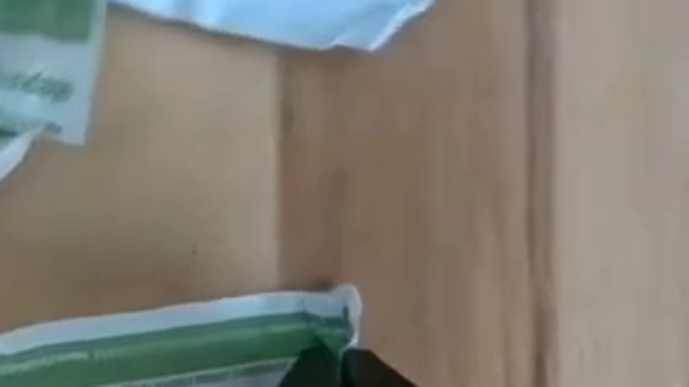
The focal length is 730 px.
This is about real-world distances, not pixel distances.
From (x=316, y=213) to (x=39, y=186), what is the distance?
3.7cm

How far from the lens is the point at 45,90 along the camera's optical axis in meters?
0.090

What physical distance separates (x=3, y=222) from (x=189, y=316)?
0.091 ft

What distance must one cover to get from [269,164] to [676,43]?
57mm

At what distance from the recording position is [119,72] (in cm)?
9.3

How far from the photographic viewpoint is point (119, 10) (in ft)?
0.303

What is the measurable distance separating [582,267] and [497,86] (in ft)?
0.093

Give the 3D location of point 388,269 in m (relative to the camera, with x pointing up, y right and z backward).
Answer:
(-0.011, 0.006, -0.101)

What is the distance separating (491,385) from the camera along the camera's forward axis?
0.105 meters

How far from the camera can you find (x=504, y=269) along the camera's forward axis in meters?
0.103

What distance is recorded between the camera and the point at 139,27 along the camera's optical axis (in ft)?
0.304

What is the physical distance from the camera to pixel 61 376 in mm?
95

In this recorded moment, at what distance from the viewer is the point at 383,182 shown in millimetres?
100

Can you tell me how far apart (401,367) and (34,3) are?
69mm

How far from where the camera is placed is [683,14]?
103 mm

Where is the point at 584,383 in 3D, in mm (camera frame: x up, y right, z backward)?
(-28, 35, -106)

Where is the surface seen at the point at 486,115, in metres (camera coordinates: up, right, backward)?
(0.010, 0.019, -0.101)
